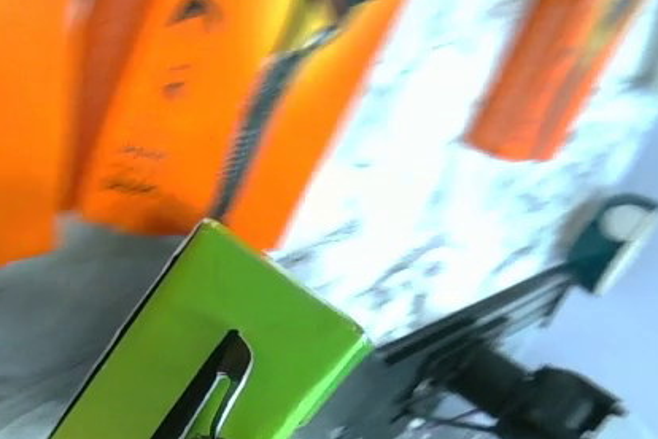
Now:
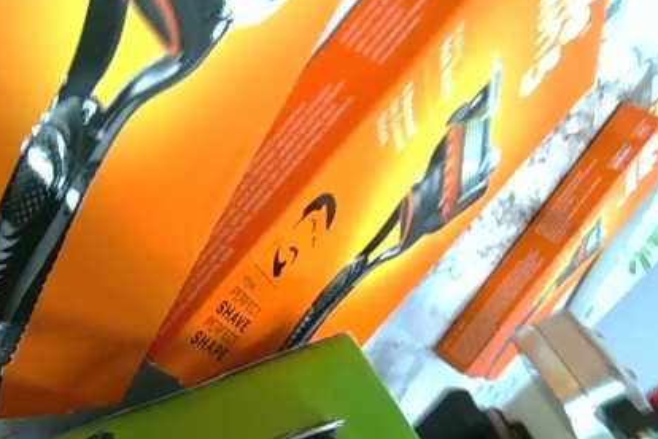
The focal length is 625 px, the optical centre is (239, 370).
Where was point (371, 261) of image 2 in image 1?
[298, 53]
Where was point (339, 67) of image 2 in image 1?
out of view
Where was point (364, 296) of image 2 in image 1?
[308, 98]
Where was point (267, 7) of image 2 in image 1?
out of view
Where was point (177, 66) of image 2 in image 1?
out of view
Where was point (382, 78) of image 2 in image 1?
out of view
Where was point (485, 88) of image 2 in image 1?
out of view
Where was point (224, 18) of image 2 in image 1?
out of view
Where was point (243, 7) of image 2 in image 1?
out of view
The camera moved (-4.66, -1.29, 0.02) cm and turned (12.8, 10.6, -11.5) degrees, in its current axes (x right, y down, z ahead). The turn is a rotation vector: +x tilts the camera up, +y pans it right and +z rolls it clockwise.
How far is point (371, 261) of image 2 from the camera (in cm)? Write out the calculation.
Match in image 1: (298, 53)
Lens distortion: small
With the camera's turn undone = (298, 53) rotated by (-12.8, -10.6, 11.5) degrees = (226, 219)
Disparity in x = 226 - 371 = -145 px
Pixels from centre = 226 - 239 = -13 px
Depth = (focal length * move right - pixels from centre * move ahead) / disparity = (625 * (-4.66) - (-13) * 0.02) / (-145) = (-2912.5 - (-0.26)) / (-145) = -2912.24 / (-145) = 20.1 cm
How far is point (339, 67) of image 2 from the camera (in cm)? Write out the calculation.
Match in image 1: out of view, so can't triangulate
Depth ≈ 15.0 cm
